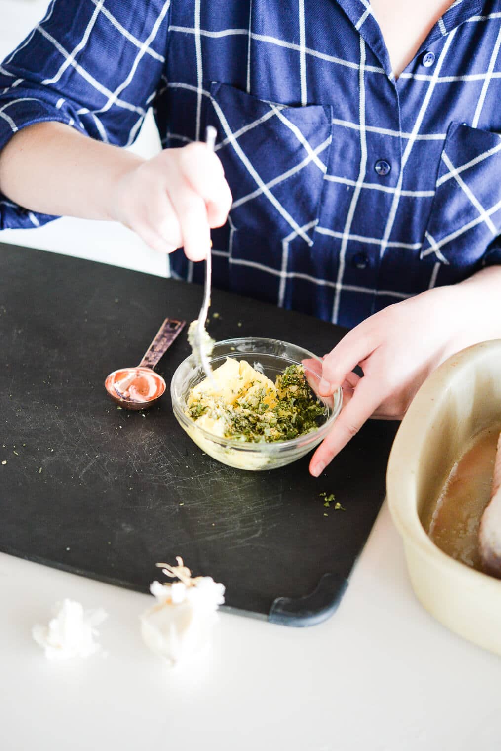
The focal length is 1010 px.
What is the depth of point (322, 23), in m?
0.750
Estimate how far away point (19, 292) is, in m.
0.789
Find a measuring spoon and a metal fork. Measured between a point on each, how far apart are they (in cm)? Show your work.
Measuring spoon: at (144, 374), depth ≈ 70.7 cm
Metal fork: at (208, 283), depth ≈ 65.0 cm
Offset in the image plane ≈ 7.5 cm
Depth offset = 70.7 - 65.0 = 5.7 cm
Straight-line distance = √(offset in the image plane² + depth offset²) = √(7.5² + 5.7²) = 9.4 cm
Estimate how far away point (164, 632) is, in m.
0.542
